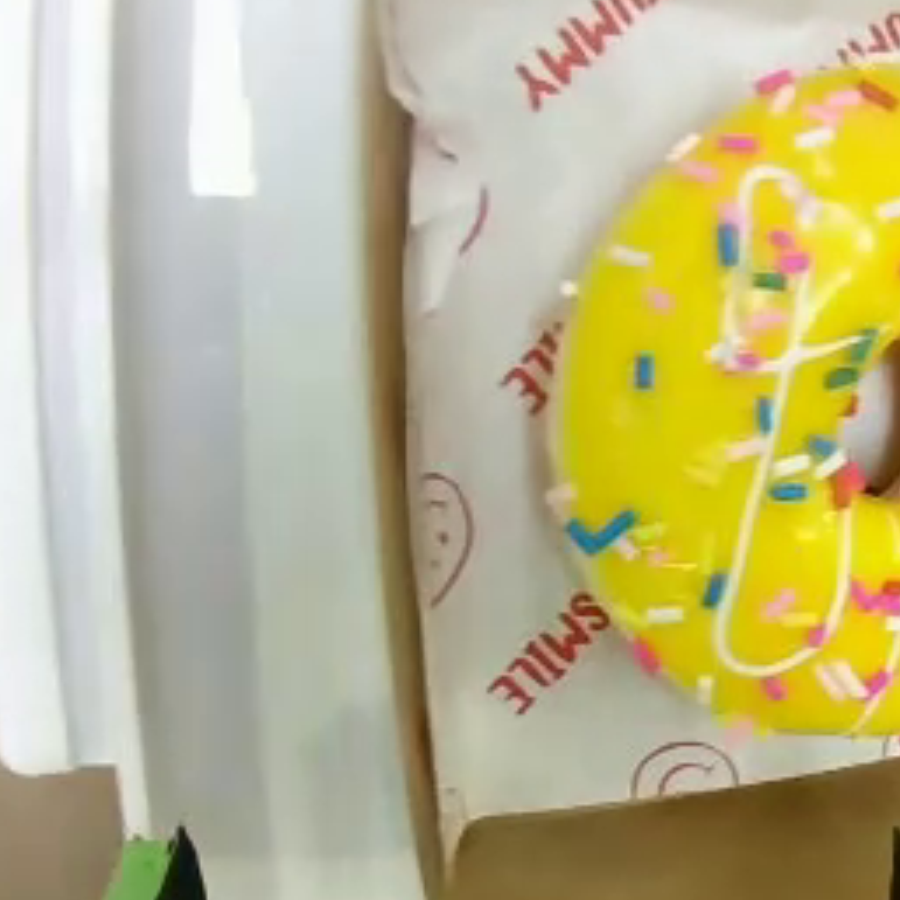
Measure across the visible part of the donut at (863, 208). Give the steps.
Physical size ≈ 8.8 cm
Edge pixels: (842, 735), (883, 64)
Apparent size = √((883 − 842)² + (735 − 64)²) = 672 px
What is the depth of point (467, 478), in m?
0.173
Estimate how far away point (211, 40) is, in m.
0.152
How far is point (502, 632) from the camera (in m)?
0.180
